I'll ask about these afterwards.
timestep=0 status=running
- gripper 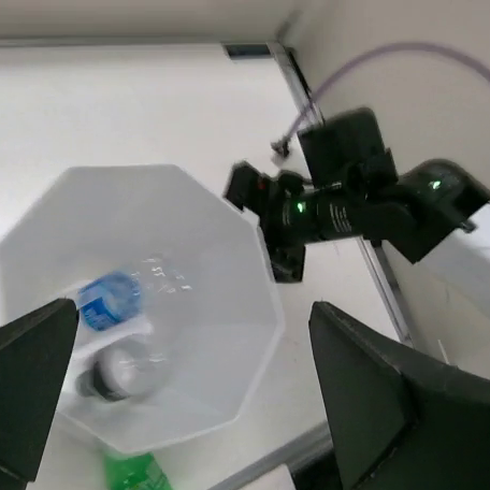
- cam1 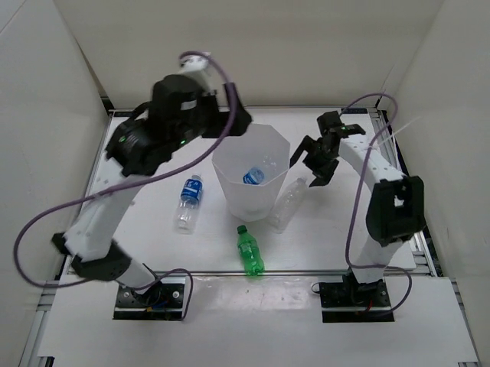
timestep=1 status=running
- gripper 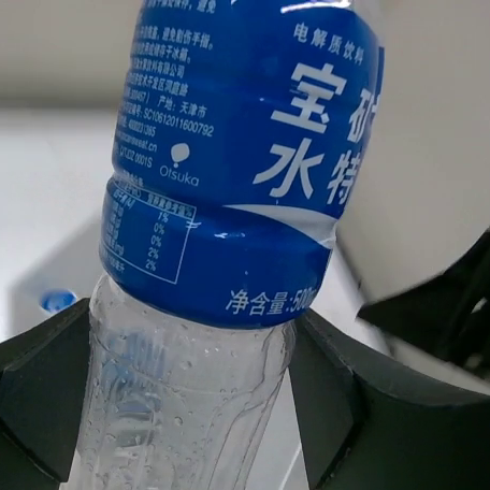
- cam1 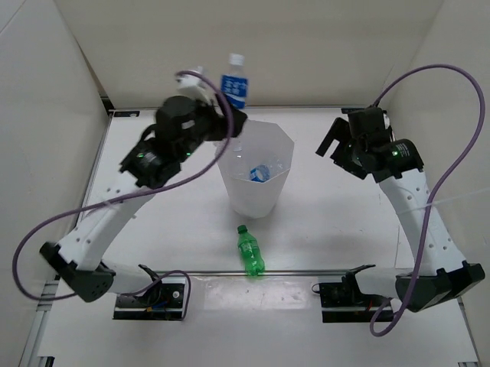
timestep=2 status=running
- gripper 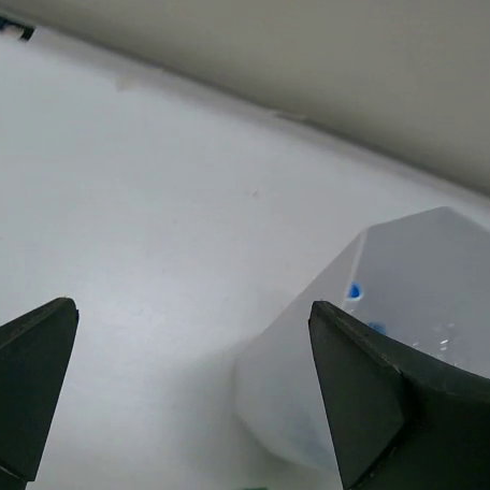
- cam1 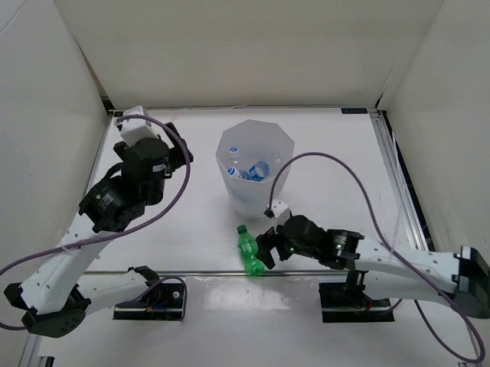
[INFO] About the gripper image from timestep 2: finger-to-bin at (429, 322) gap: 13.4 in.
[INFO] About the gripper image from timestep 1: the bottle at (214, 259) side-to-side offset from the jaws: Right by 0.3 in.
